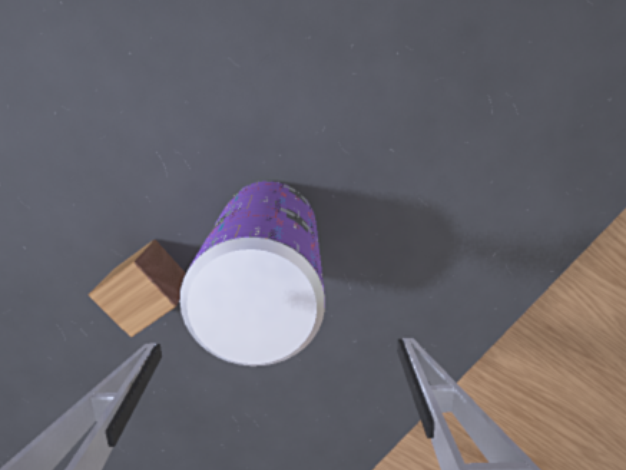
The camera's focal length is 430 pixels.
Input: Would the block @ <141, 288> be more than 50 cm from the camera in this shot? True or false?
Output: False
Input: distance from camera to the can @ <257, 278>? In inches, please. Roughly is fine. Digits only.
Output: 8
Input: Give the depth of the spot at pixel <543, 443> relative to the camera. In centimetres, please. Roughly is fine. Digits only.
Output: 132
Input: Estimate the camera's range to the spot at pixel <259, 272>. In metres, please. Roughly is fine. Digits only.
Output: 0.19
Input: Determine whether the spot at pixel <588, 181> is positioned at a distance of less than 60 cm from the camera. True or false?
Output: True
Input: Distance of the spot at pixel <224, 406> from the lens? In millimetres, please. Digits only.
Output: 362
